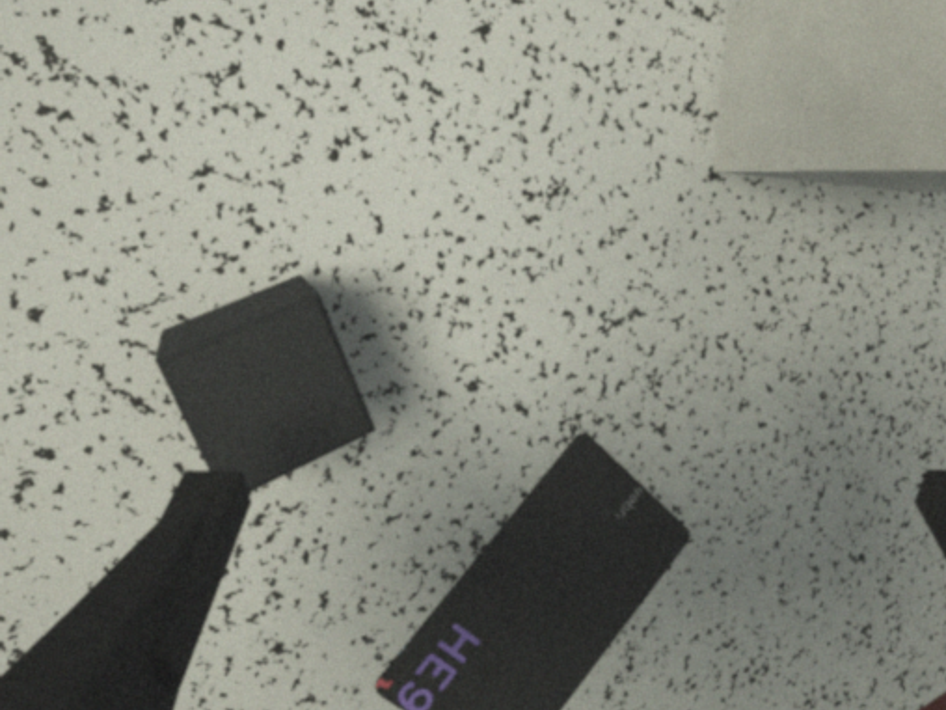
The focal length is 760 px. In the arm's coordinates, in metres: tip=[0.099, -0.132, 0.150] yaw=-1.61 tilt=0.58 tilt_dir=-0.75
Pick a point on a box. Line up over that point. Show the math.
Box: at (894, 71)
Going straight down, the gripper lands at: (439, 370)
Gap right in the picture ≈ 0.084 m
Gap up in the picture ≈ 0.071 m
Picture right, in the arm's axes = (cos(yaw), sin(yaw)) = (cos(-1.61), sin(-1.61)) = (-0.039, -0.999)
Picture up, in the arm's axes = (-sin(yaw), cos(yaw)) = (0.999, -0.039)
Move = gap right × picture right + gap up × picture up = 0.084 × (-0.039, -0.999) + 0.071 × (0.999, -0.039) = (0.068, -0.087) m
Target = tip + move = (0.099, -0.132) + (0.068, -0.087) = (0.167, -0.219) m
Distance to move = √(0.068² + (-0.087)²) = 0.110 m
Lined up to begin with (within 0.02 m)? 0.110 ≥ 0.02, so no
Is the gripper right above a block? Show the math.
Block: at (263, 382)
Going straight down, the gripper lands at: (439, 370)
Gap right in the picture ≈ -0.044 m
Gap up in the picture ≈ 0.010 m
Picture right, in the arm's axes = (cos(yaw), sin(yaw)) = (cos(-1.61), sin(-1.61)) = (-0.039, -0.999)
Picture up, in the arm's axes = (-sin(yaw), cos(yaw)) = (0.999, -0.039)
Move = gap right × picture right + gap up × picture up = -0.044 × (-0.039, -0.999) + 0.010 × (0.999, -0.039) = (0.012, 0.044) m
Target = tip + move = (0.099, -0.132) + (0.012, 0.044) = (0.111, -0.088) m
Distance to move = √(0.012² + 0.044²) = 0.046 m
Lined up (within 0.02 m)? 0.046 ≥ 0.02, so no
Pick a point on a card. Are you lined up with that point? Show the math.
Card: at (537, 608)
Going straight down, the gripper lands at: (439, 370)
Gap right in the picture ≈ 0.027 m
Gap up in the picture ≈ -0.070 m
Picture right, in the arm's axes = (cos(yaw), sin(yaw)) = (cos(-1.61), sin(-1.61)) = (-0.039, -0.999)
Picture up, in the arm's axes = (-sin(yaw), cos(yaw)) = (0.999, -0.039)
Move = gap right × picture right + gap up × picture up = 0.027 × (-0.039, -0.999) + (-0.070) × (0.999, -0.039) = (-0.071, -0.024) m
Target = tip + move = (0.099, -0.132) + (-0.071, -0.024) = (0.028, -0.156) m
Distance to move = √((-0.071)² + (-0.024)²) = 0.075 m
Lined up (within 0.02 m)? 0.075 ≥ 0.02, so no
